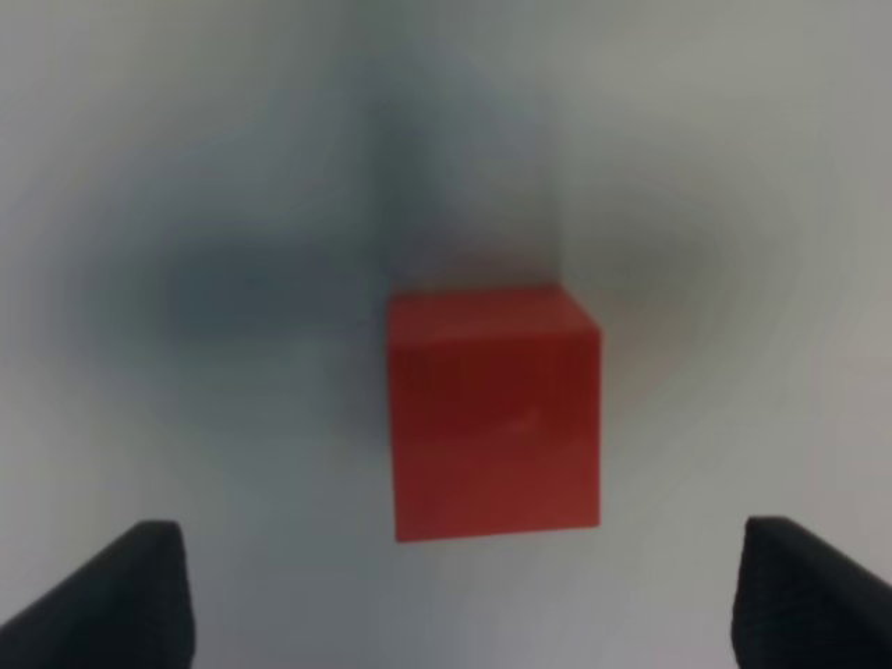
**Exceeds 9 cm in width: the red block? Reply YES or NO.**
NO.

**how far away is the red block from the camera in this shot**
About 15.2 cm.

